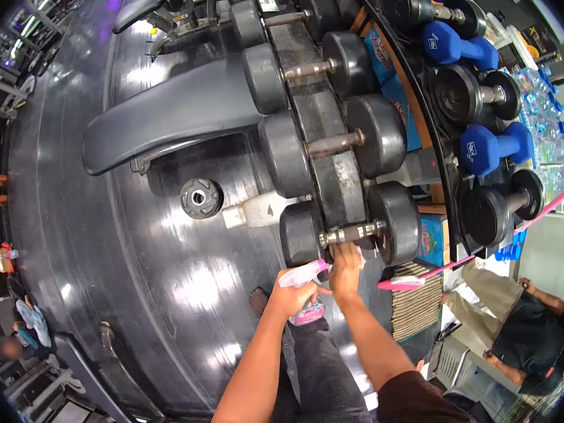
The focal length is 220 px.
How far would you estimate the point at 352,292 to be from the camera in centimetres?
47.2

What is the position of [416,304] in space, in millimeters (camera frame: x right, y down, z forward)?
(934, 648, 1201)

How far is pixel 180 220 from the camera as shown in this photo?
3.498 feet

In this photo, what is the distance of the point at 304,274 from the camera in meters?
0.38

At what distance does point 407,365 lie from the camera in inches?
11.03

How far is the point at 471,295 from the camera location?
4.538ft

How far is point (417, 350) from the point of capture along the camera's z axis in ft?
4.34

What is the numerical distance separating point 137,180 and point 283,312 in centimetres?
111.6

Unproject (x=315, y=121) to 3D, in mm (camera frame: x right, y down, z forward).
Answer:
(87, -236, 536)

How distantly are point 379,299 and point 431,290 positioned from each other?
1.582 ft

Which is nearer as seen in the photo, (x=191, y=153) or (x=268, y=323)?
(x=268, y=323)

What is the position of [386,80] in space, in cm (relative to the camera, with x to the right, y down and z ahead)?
(63.0, -79.5, 103.1)

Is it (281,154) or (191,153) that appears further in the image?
(191,153)

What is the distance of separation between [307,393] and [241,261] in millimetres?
740

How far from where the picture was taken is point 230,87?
63.3 cm

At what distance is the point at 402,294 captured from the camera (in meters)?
1.20

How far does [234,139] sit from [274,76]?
69.4 centimetres

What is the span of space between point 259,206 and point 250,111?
0.30 m

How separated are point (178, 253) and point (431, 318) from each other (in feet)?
6.04

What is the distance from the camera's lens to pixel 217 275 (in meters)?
1.09
